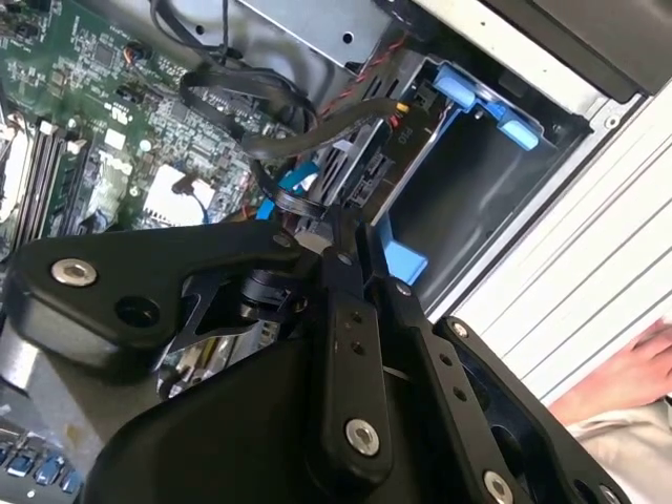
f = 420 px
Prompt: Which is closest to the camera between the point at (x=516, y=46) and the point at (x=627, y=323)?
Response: The point at (x=516, y=46)

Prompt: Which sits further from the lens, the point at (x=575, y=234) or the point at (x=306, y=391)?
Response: The point at (x=575, y=234)

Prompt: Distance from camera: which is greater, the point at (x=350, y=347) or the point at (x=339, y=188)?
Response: The point at (x=339, y=188)

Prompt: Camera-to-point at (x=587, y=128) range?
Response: Approx. 15.9 centimetres

